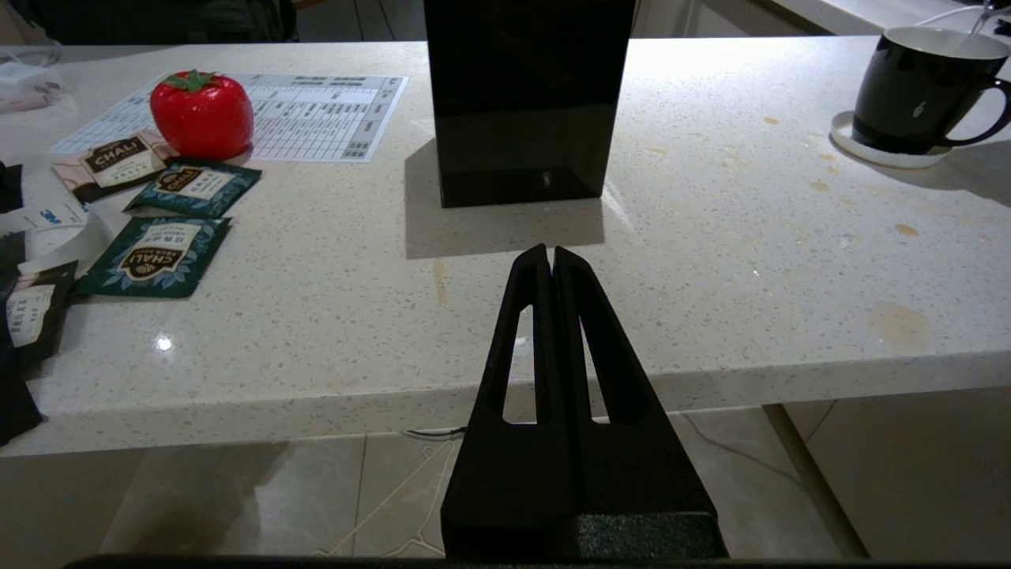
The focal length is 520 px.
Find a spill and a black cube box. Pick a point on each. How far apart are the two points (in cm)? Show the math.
Spill: pixel (900, 326), depth ≈ 32.5 cm
Black cube box: pixel (524, 54), depth ≈ 33.3 cm
Difference in the image plane ≈ 29.6 cm
Depth difference = 33.3 - 32.5 = 0.8 cm
Distance = sqrt(difference in the image plane^2 + depth difference^2) = sqrt(29.6^2 + 0.8^2) = 29.6 cm
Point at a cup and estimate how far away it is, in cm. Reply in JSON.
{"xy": [935, 65], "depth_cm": 42.1}
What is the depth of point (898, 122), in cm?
46.1
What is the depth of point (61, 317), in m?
0.314
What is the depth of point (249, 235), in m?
0.383
